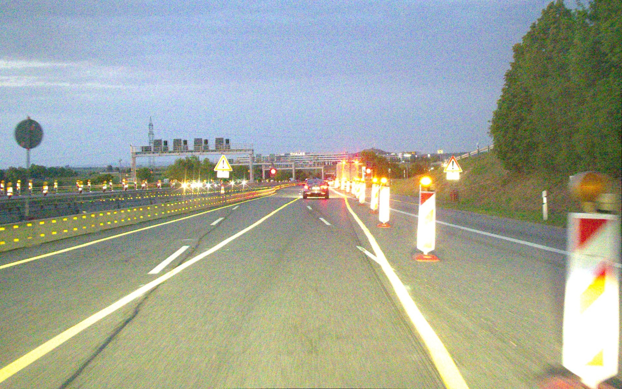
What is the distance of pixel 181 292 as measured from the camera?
567 inches

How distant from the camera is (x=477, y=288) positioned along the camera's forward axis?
15.2 meters

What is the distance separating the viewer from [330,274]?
679 inches

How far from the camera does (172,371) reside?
860cm

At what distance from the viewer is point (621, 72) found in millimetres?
48722

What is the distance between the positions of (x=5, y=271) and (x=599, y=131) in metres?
35.1

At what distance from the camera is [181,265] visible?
1870 cm

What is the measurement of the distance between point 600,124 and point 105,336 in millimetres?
40059

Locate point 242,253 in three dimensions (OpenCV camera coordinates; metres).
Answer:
(-1.30, 1.21, 21.61)

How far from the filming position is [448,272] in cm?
1766

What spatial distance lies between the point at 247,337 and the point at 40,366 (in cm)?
220

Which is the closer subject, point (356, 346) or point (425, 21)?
point (356, 346)

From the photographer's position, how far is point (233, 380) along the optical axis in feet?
27.3

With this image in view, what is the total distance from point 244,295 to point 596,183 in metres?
37.8

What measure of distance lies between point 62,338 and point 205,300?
136 inches

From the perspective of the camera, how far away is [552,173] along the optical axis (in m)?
59.1

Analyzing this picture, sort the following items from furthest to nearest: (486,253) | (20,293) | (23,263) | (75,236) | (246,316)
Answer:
(75,236) > (486,253) > (23,263) > (20,293) > (246,316)

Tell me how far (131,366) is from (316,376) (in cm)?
153

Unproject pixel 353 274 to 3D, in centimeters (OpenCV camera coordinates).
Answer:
(69, 129, 1722)

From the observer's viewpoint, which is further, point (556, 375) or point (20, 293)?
point (20, 293)

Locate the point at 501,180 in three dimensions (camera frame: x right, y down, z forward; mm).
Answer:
(12981, -672, 74995)

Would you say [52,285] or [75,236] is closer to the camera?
[52,285]

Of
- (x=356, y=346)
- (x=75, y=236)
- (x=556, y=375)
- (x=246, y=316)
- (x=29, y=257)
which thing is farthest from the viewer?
(x=75, y=236)
